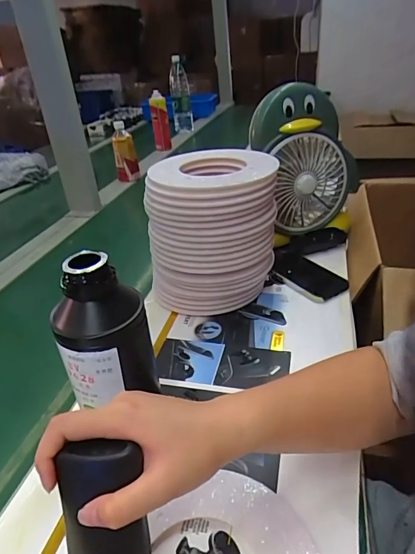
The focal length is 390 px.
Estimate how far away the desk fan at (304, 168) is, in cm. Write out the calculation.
Opposite edges: (277, 86), (324, 228)
Actual span ≈ 29.5 cm
Span in the image = √((324 - 277)² + (228 - 86)²) = 150 px
Distance = focal length × actual span / span in the image = 390 × 29.5 / 150 = 76.7 cm
